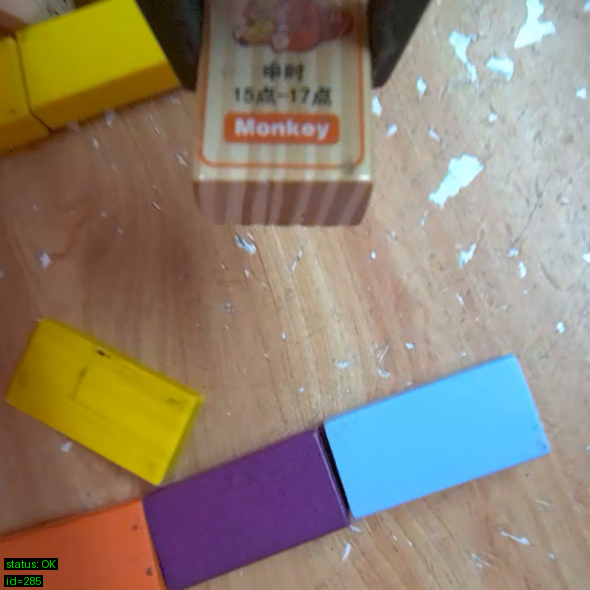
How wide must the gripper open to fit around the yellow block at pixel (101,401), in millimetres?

About 31 mm.

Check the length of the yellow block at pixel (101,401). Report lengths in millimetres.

About 63 mm.

